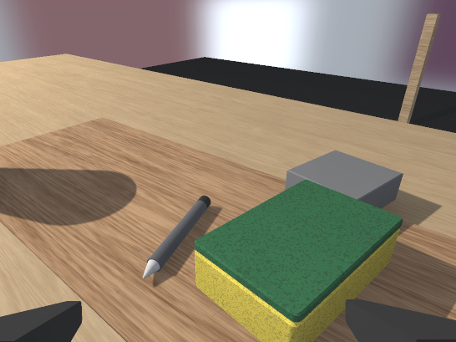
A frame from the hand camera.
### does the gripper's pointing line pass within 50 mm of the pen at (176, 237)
yes

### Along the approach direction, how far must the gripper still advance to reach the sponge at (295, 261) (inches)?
Around 1.5 in to go.

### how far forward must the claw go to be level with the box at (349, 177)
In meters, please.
Still 0.140 m.

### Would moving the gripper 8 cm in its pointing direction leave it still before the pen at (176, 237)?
yes

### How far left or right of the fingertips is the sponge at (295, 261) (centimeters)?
Estimate: 4.2 cm to the right.

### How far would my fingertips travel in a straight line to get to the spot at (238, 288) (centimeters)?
3.7 cm from the fingertips.

